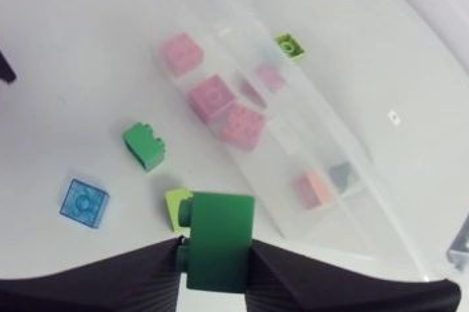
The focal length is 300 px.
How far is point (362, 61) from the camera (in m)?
0.339
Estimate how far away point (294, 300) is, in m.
0.048
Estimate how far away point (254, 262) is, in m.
0.086
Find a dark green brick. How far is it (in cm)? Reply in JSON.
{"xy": [219, 240], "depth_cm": 9.3}
